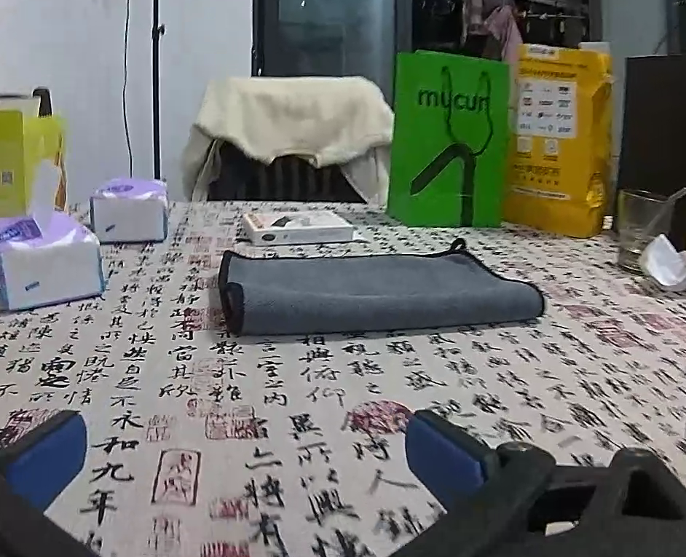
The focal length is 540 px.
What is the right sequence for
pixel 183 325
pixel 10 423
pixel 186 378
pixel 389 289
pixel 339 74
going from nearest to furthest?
pixel 10 423, pixel 186 378, pixel 183 325, pixel 389 289, pixel 339 74

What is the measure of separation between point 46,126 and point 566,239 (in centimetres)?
79.8

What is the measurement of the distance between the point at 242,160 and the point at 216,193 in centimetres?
12.6

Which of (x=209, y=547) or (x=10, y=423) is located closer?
(x=209, y=547)

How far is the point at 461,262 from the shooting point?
2.029 feet

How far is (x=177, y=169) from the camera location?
6.350 ft

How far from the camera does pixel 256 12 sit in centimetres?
203.8

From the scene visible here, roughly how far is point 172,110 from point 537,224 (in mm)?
1508

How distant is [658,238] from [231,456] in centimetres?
60.8

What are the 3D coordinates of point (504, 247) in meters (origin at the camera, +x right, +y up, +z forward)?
(0.233, 0.045, 0.760)

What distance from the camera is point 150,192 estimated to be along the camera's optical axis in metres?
0.655

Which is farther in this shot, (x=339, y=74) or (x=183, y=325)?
(x=339, y=74)

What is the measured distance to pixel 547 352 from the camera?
1.430 ft

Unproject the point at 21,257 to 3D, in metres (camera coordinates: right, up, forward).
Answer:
(-0.280, 0.019, 0.417)

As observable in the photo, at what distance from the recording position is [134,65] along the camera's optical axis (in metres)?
1.747

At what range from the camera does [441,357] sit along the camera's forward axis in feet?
1.369

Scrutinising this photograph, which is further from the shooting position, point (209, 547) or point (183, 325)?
point (183, 325)

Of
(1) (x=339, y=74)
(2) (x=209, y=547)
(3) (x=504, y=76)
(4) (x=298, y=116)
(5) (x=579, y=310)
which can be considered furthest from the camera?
(1) (x=339, y=74)

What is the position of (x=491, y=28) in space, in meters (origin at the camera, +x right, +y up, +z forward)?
(0.927, 1.451, 2.897)

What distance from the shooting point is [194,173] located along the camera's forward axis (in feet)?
5.144

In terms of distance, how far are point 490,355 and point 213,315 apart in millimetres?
238

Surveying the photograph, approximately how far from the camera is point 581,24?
291.0 cm

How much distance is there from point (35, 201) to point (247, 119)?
3.783 feet
